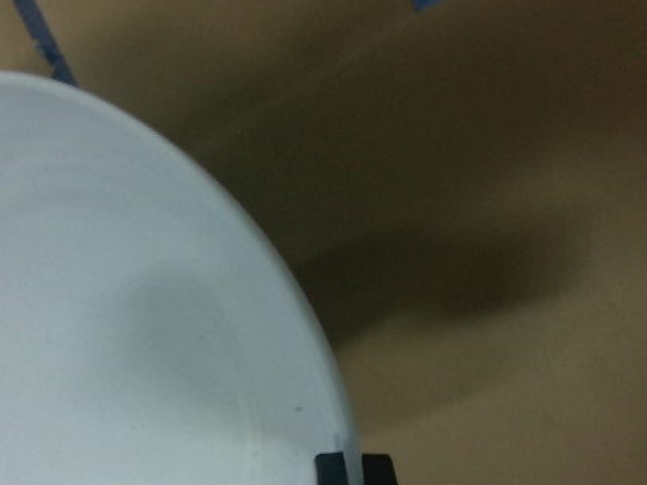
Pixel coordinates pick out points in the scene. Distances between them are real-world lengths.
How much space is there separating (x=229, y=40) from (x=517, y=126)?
0.357 ft

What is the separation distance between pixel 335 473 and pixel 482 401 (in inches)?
3.91

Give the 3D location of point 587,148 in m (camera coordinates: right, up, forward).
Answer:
(0.085, 0.030, 0.206)

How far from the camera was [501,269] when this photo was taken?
0.717 feet

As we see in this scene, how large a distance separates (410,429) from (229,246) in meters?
0.113

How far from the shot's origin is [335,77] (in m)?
0.226

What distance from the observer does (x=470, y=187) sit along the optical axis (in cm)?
21.8

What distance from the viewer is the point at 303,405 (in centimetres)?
16.7

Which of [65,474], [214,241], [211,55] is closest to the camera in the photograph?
[214,241]

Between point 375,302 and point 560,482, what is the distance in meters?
0.092

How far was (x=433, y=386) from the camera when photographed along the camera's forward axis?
0.758ft

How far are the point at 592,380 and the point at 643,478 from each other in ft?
0.126

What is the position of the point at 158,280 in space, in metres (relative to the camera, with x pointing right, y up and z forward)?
(-0.048, -0.011, 0.180)

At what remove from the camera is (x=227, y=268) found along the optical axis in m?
0.170

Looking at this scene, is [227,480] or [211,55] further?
[211,55]

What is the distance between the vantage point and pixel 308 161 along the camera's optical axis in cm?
23.3

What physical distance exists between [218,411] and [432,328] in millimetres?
87

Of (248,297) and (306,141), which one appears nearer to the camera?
(248,297)

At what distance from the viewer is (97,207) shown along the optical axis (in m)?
0.180

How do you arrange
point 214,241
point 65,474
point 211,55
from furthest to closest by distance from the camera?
point 211,55 → point 65,474 → point 214,241

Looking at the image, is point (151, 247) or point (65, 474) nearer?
point (151, 247)

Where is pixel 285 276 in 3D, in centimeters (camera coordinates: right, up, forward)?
(-1.0, -0.9, 16.4)

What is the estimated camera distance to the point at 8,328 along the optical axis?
0.664 feet
